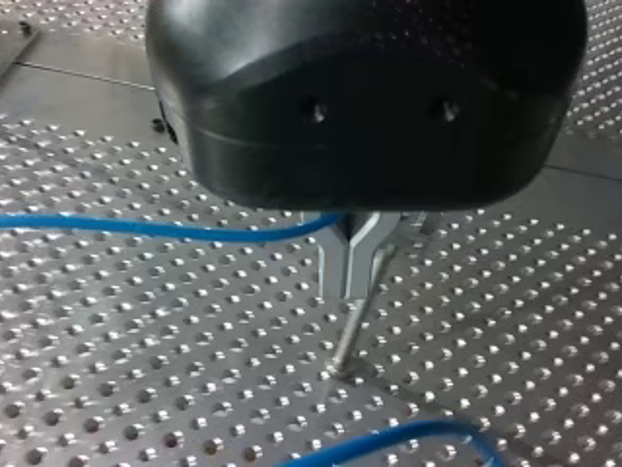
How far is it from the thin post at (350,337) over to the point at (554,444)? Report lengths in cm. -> 13 cm.
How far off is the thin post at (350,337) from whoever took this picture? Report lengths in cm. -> 31 cm.
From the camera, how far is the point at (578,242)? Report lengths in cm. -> 43 cm.
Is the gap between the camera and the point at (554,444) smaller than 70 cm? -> Yes.
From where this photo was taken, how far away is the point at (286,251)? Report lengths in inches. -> 15 in.
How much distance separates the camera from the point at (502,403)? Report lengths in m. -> 0.33 m.
